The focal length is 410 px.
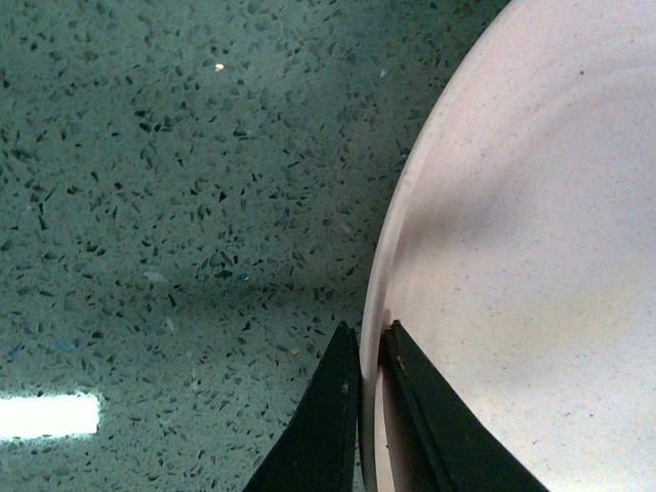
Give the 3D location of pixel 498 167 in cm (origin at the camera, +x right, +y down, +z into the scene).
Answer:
(4.5, -2.2, 10.7)

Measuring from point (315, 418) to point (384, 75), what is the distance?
0.087 metres

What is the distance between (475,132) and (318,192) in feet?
0.137

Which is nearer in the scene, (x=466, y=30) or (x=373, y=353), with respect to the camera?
(x=373, y=353)

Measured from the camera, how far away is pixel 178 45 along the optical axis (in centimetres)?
9.8

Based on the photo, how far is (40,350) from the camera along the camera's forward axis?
100mm

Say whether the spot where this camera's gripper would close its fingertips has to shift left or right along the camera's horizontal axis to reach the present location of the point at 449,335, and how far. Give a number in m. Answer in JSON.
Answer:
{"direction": "right", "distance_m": 0.025}

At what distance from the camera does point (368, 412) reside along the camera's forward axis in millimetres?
83

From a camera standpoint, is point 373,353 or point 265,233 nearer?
point 373,353

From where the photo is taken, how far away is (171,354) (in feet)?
0.350

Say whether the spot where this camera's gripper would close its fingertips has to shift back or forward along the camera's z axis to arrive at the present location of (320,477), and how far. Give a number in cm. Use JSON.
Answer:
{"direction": "back", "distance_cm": 4.5}

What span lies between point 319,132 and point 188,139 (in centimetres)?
3.3

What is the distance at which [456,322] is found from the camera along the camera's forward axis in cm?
11.3

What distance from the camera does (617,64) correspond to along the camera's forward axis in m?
0.109

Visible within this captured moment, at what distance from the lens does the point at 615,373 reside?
0.127 meters

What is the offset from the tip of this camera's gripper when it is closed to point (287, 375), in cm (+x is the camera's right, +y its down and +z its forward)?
(-2.0, 1.3, 1.2)

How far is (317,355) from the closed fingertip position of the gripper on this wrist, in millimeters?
19

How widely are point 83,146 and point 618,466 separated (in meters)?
0.183

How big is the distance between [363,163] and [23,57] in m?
0.083

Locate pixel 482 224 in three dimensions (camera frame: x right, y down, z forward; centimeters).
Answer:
(4.2, -0.7, 11.0)

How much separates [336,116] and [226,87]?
0.094 feet

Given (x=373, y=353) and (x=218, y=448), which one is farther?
(x=218, y=448)

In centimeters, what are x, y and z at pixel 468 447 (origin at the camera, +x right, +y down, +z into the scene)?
(2.1, 3.0, 6.2)

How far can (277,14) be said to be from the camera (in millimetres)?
101

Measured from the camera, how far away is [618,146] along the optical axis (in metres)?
0.115
